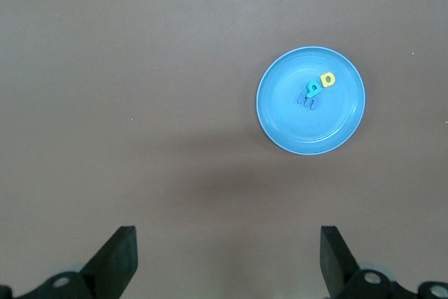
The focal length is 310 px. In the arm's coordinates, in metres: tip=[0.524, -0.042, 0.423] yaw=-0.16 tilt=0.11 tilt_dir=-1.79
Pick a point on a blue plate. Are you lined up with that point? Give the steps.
Blue plate: at (305, 126)
Where the gripper would land: (245, 102)
Offset right in the image: about 0.111 m
Offset up in the image: about -0.049 m
Image right, in the arm's axes = (cos(yaw), sin(yaw)) = (cos(-0.16), sin(-0.16)) = (0.987, -0.159)
Image up, in the arm's axes = (-sin(yaw), cos(yaw)) = (0.159, 0.987)
Move = offset right * image right + offset up * image up = 0.111 * (0.987, -0.159) + (-0.049) * (0.159, 0.987) = (0.102, -0.066) m
New position = tip + move = (0.524, -0.042) + (0.102, -0.066) = (0.626, -0.108) m
Length of the move = sqrt(0.102^2 + (-0.066)^2) = 0.121 m
Lined up (within 0.02 m)? 0.121 >= 0.02, so no
